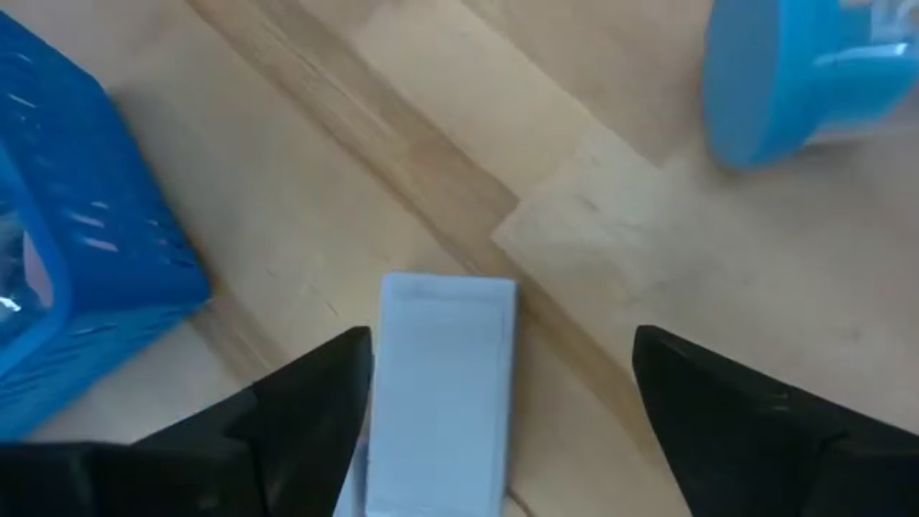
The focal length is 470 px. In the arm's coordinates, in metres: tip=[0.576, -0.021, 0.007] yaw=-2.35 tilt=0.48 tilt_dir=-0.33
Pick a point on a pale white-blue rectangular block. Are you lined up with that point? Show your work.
Pale white-blue rectangular block: pixel (442, 388)
Spot straight below the gripper: (507, 343)
Offset right in the picture ≈ -0.016 m
Offset up in the picture ≈ -0.011 m
Picture right, in the arm's axes = (cos(yaw), sin(yaw)) = (cos(-2.35), sin(-2.35)) = (-0.703, -0.711)
Picture up, in the arm's axes = (-sin(yaw), cos(yaw)) = (0.711, -0.703)
Move = offset right · picture right + offset up · picture up = -0.016 · (-0.703, -0.711) + (-0.011) · (0.711, -0.703) = (0.003, 0.019) m
Goal = tip + move = (0.576, -0.021) + (0.003, 0.019) = (0.579, -0.002) m
Distance to move = √(0.003² + 0.019²) = 0.019 m
Lined up (within 0.02 m)? 0.019 < 0.02, so yes
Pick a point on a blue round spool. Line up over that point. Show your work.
Blue round spool: pixel (812, 72)
Spot straight below the gripper: (507, 343)
Offset right in the picture ≈ 0.060 m
Offset up in the picture ≈ 0.052 m
Picture right, in the arm's axes = (cos(yaw), sin(yaw)) = (cos(-2.35), sin(-2.35)) = (-0.703, -0.711)
Picture up, in the arm's axes = (-sin(yaw), cos(yaw)) = (0.711, -0.703)
Move = offset right · picture right + offset up · picture up = 0.060 · (-0.703, -0.711) + 0.052 · (0.711, -0.703) = (-0.005, -0.079) m
Goal = tip + move = (0.576, -0.021) + (-0.005, -0.079) = (0.571, -0.100) m
Distance to move = √((-0.005)² + (-0.079)²) = 0.079 m
Already lined up (within 0.02 m)? 0.079 ≥ 0.02, so no
